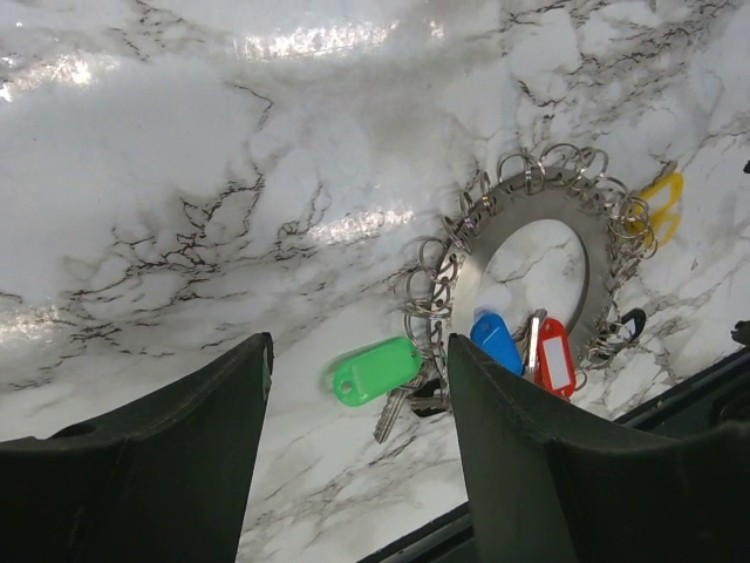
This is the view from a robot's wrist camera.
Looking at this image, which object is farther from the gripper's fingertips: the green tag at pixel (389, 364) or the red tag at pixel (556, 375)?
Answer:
red tag
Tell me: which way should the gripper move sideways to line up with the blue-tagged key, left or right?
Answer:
right
